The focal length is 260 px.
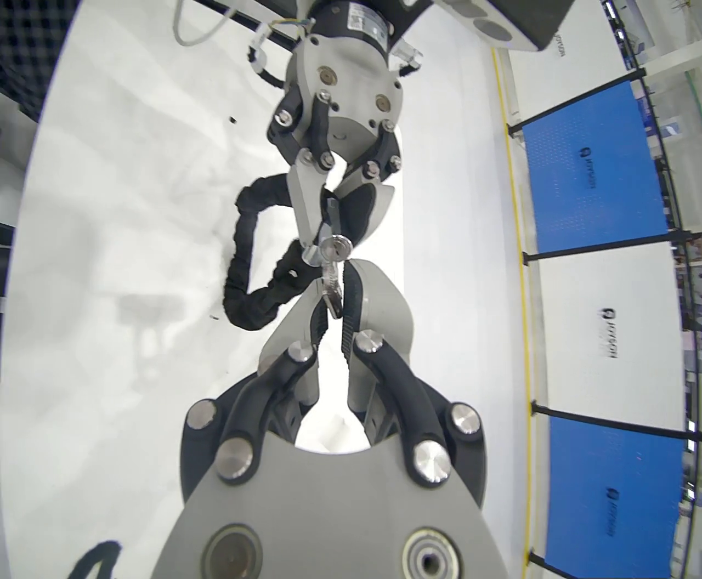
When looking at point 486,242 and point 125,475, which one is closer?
point 125,475

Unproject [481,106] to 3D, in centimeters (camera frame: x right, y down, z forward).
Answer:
(140.9, -173.3, 247.0)

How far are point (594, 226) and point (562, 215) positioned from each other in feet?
1.003

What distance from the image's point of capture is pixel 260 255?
1.318ft

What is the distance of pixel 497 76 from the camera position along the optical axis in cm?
286.9

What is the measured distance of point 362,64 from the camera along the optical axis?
162mm

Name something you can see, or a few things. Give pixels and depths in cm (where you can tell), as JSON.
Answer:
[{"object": "silver key", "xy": [332, 290], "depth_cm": 11.7}, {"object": "black fabric-covered cable", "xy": [247, 263]}]

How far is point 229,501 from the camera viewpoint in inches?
2.00

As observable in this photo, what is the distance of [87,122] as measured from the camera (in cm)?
28.9

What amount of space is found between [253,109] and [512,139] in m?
3.486

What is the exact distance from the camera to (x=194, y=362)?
34.0cm

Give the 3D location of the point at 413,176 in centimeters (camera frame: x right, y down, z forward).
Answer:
(47.1, -66.7, 166.4)

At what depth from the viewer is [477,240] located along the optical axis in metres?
2.085

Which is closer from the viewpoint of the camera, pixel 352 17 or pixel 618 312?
pixel 352 17

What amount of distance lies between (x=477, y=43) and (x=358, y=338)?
3.959 meters

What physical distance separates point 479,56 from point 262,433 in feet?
12.554

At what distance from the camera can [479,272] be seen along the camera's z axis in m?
2.041

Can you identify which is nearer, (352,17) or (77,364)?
(352,17)
